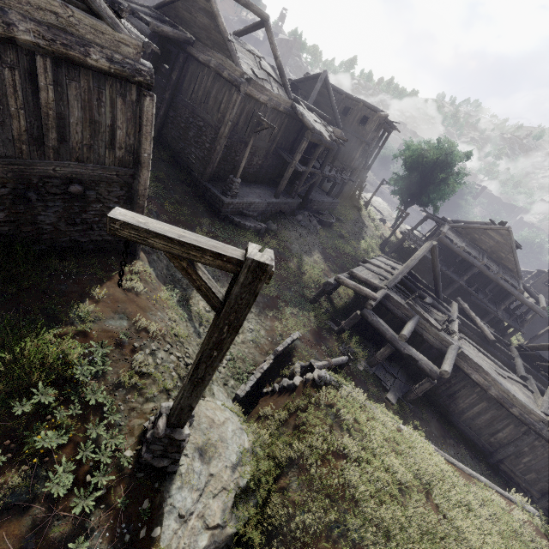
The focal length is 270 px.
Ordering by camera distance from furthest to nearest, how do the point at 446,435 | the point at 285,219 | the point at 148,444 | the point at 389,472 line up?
the point at 285,219
the point at 446,435
the point at 389,472
the point at 148,444

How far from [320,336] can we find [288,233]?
29.4 ft

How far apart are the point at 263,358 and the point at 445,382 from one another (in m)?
10.5

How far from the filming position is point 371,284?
655 inches

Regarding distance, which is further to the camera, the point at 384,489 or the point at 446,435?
the point at 446,435

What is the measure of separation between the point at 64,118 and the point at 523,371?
24.2m

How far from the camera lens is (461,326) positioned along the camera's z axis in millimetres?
19547

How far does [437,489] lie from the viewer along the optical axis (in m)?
6.64

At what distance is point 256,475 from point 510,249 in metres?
32.9

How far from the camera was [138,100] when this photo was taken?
21.8 ft

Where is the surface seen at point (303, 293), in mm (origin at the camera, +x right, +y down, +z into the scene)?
(1732, 1163, 16547)

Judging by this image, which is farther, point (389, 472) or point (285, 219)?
point (285, 219)

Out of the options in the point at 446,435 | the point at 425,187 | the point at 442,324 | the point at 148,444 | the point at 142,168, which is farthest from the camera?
the point at 425,187

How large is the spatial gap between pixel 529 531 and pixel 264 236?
16392 mm

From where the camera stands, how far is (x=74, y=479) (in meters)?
4.38

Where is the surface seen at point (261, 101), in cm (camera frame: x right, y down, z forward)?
(-78, -1011, 1606)

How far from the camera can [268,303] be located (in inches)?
559

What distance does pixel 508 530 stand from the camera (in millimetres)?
6902

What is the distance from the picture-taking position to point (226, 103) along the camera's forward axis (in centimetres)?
1504

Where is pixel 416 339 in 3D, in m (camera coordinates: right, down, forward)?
(7.91, 3.61, 15.29)

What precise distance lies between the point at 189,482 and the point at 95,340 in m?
3.60

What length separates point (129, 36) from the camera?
5.80 m

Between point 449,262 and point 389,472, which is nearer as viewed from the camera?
point 389,472
